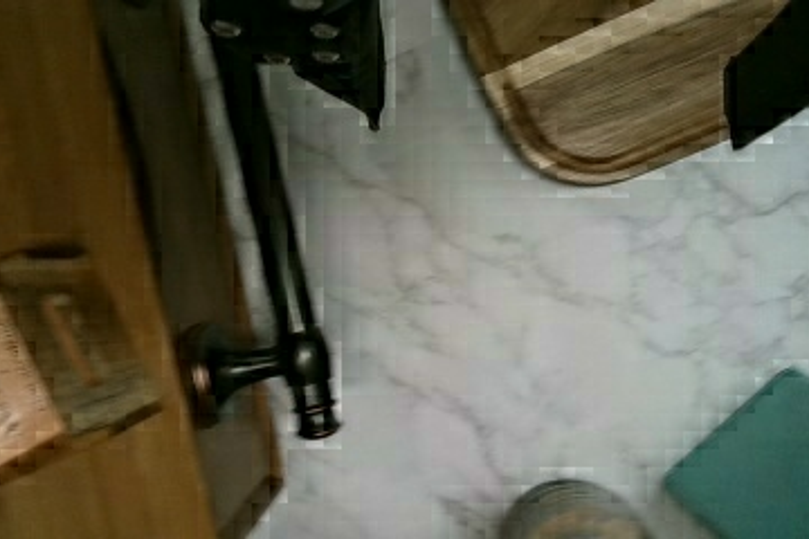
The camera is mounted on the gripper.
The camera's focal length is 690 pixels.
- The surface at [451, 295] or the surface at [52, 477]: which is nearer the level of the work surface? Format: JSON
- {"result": "surface at [451, 295]"}
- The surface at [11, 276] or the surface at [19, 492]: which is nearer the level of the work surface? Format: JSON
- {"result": "surface at [19, 492]"}
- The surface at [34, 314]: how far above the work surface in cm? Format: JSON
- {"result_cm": 18.7}
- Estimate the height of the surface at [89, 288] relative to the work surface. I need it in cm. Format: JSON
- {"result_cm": 14.5}
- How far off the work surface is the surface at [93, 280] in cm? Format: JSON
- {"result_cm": 14.1}
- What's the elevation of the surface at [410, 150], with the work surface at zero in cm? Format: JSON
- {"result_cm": 0.0}
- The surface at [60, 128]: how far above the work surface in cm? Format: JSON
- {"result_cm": 13.2}
